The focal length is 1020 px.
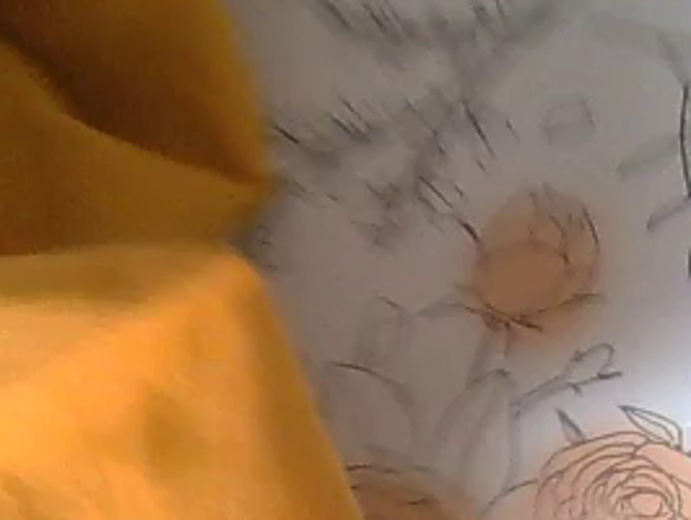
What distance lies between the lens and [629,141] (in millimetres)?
140

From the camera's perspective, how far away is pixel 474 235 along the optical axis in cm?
14.6

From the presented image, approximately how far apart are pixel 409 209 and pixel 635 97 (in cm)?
3.5

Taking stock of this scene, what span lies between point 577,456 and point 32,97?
9.2cm

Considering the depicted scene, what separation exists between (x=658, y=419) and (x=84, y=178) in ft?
0.287

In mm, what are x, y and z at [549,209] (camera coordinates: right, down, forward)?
(29, -7, 143)

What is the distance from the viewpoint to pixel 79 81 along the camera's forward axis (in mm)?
151

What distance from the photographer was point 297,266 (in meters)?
0.154

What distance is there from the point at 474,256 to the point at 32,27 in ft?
0.229

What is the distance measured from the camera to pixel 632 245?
140mm

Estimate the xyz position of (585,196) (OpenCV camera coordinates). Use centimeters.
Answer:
(3.4, -0.9, 14.2)

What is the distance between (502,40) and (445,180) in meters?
0.021

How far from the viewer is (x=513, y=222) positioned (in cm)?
14.5

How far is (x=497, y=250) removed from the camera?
14.6cm

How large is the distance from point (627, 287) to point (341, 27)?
5.5cm

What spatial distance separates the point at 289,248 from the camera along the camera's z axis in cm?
15.4

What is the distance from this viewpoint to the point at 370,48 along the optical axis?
149 mm

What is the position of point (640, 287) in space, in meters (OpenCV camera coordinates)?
(0.042, 0.004, 0.140)
